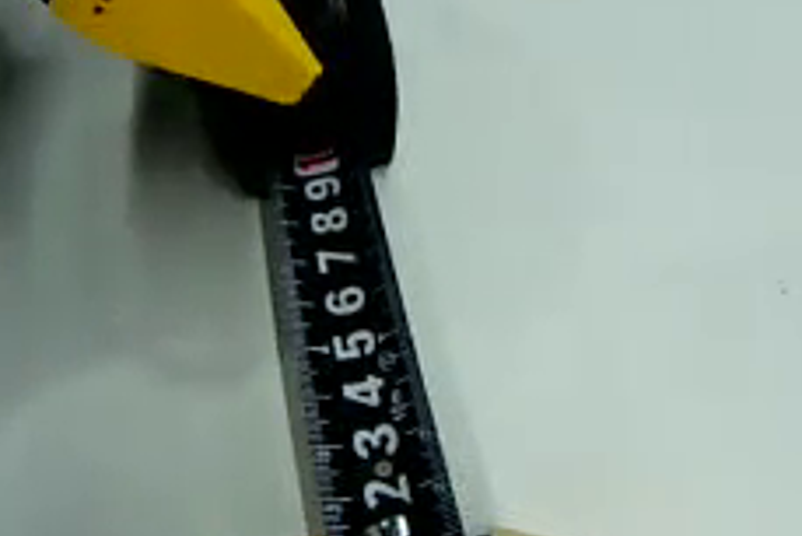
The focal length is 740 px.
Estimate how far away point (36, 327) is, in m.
0.163
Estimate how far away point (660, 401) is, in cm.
13.7
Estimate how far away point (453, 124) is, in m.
0.186
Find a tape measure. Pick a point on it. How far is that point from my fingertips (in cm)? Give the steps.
Where the fingertips would meet: at (405, 531), depth ≈ 12.5 cm
Tape measure: at (344, 338), depth ≈ 13.6 cm
Forward = object depth − fingertip depth = 13.6 − 12.5 = 1.1 cm
Right of the fingertips ≈ -1.1 cm
Down from the fingertips ≈ -3.5 cm
Straight-line distance = √(forward² + right² + down²) = √(1.1² + (-1.1)² + (-3.5)²) = 3.8 cm
